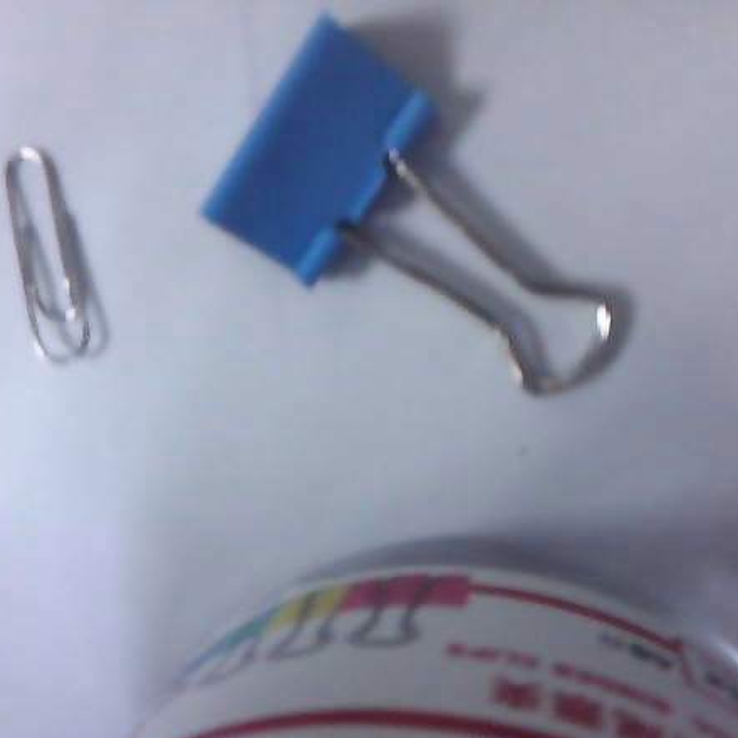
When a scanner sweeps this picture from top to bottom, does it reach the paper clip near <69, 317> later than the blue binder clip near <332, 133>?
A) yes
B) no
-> A) yes
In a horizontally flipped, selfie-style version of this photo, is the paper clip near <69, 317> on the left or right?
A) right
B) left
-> A) right
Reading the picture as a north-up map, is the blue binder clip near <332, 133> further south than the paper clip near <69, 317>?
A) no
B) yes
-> A) no
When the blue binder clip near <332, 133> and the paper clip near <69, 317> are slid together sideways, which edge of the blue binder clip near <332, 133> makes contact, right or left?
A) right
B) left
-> B) left
